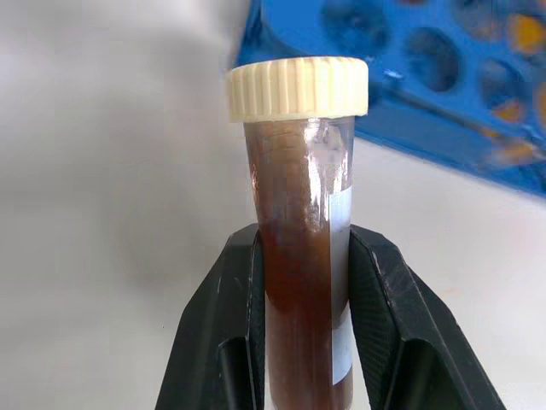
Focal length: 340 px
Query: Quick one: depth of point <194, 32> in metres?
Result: about 0.156 m
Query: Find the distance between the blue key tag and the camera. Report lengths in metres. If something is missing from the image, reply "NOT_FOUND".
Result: NOT_FOUND
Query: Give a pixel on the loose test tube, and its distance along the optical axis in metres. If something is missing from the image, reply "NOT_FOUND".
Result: <299, 257>, 0.082 m
